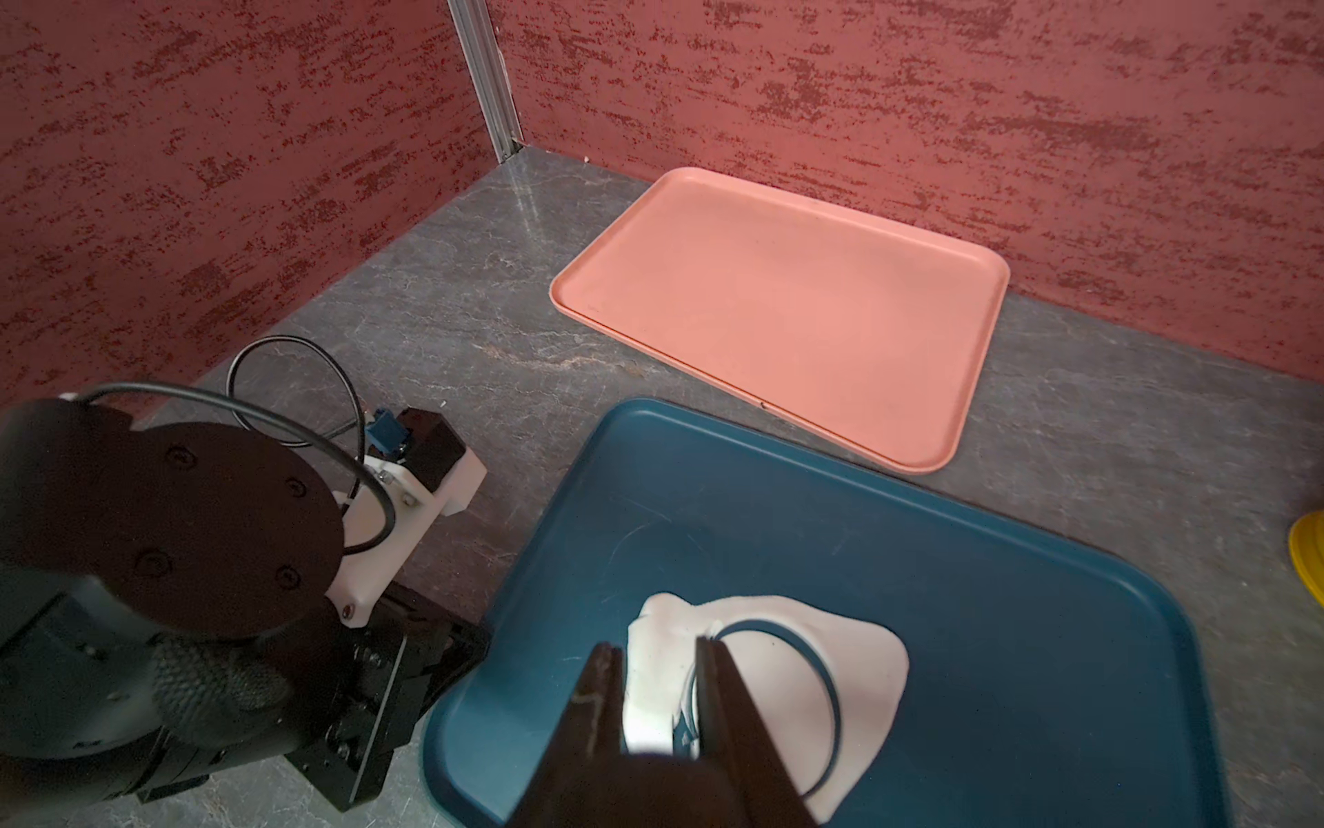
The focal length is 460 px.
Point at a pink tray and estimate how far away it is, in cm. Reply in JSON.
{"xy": [825, 308], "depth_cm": 43.6}
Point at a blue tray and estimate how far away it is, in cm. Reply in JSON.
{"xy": [1055, 726], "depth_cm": 24.7}
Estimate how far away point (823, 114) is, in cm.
45.3
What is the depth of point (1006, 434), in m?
0.351
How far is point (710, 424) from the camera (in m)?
0.366
